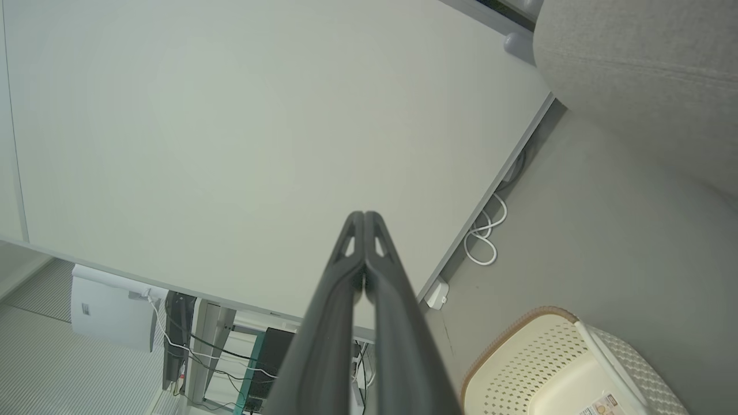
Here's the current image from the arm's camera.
1. What depth does the camera see the point at (633, 331) at in cm?
about 41.5 cm
2. Estimate the camera's range to the point at (62, 153). Answer in cm.
about 65.2 cm
3. From this vantage point, how far off is the point at (171, 358) in cm?
about 126.8 cm
4. Find the depth of the point at (634, 26). Answer in cm.
about 20.0 cm
5. Which is closer to the camera if you compare the point at (191, 268) and the point at (286, 156)?
the point at (286, 156)
6. What's the distance from my viewpoint to the point at (433, 224) in cm?
about 80.3 cm
7. How long would a straight line from the point at (633, 331) to the point at (433, 224) be in cm?
about 47.0 cm
